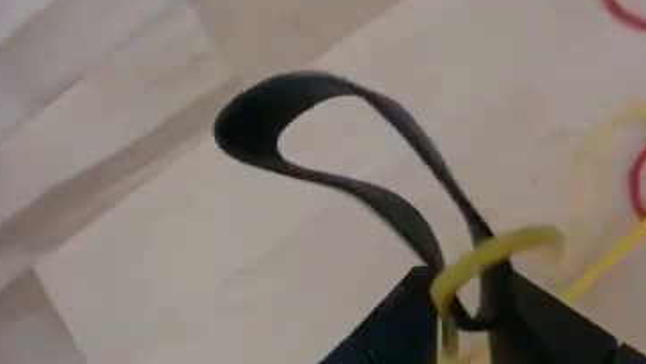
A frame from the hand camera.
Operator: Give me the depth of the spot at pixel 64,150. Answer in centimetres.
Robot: approximately 22.2 centimetres
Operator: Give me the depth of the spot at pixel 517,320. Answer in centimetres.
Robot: approximately 8.0 centimetres
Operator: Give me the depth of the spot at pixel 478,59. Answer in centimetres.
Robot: approximately 18.5 centimetres
